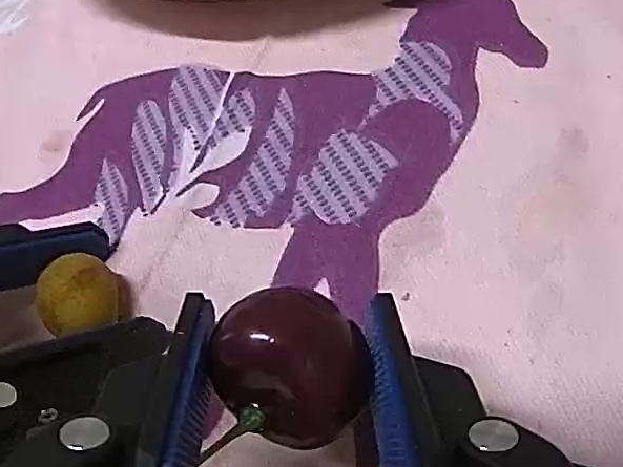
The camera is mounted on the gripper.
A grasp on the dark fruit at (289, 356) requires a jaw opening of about 3 cm.
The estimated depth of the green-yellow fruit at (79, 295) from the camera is 16 cm.
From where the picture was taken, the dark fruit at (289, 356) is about 10 cm away.
